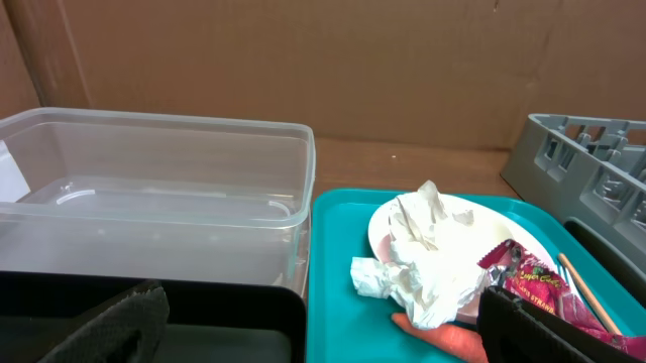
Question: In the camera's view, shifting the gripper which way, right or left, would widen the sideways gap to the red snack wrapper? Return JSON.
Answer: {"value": "left"}

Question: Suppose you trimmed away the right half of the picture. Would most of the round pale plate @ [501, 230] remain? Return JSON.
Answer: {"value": "no"}

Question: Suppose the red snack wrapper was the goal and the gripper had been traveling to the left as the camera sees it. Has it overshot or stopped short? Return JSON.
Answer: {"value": "overshot"}

